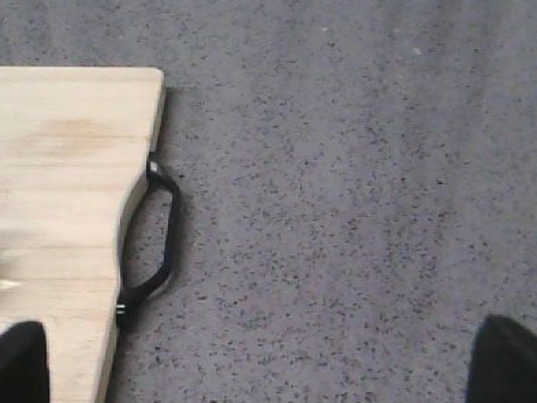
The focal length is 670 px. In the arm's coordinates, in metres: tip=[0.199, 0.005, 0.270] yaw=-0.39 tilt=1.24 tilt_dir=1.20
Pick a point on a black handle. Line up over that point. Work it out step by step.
Black handle: at (130, 297)
Where the gripper would land: below the picture
Offset right in the picture ≈ -0.070 m
Offset up in the picture ≈ 0.132 m
Picture right, in the arm's axes = (cos(yaw), sin(yaw)) = (cos(-0.39), sin(-0.39)) = (0.925, -0.380)
Picture up, in the arm's axes = (-sin(yaw), cos(yaw)) = (0.380, 0.925)
Move = offset right × picture right + offset up × picture up = -0.070 × (0.925, -0.380) + 0.132 × (0.380, 0.925) = (-0.015, 0.149) m
Target = tip + move = (0.199, 0.005) + (-0.015, 0.149) = (0.184, 0.154) m
Length of the move = √((-0.015)² + 0.149²) = 0.150 m
Already lined up (within 0.02 m)? 0.150 ≥ 0.02, so no
